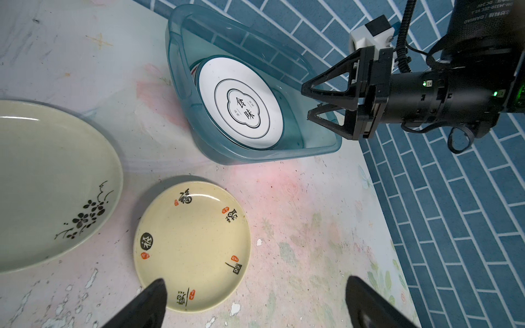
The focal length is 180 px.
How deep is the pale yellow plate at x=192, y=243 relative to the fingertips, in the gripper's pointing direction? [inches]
4.7 in.

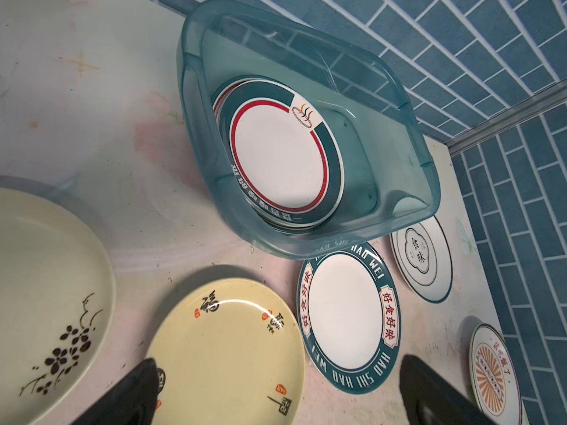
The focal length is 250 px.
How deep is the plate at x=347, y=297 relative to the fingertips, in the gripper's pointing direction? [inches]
7.5 in.

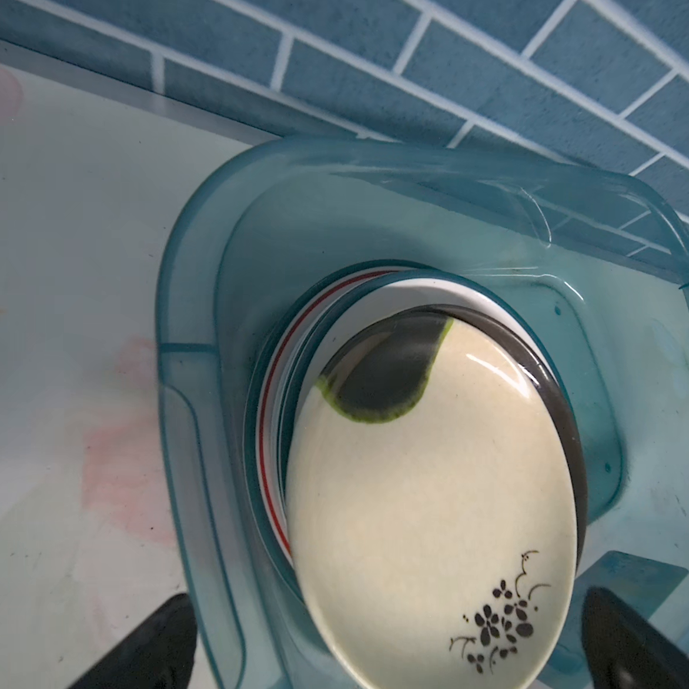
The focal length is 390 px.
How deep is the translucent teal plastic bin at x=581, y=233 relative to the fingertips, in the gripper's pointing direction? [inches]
11.9 in.

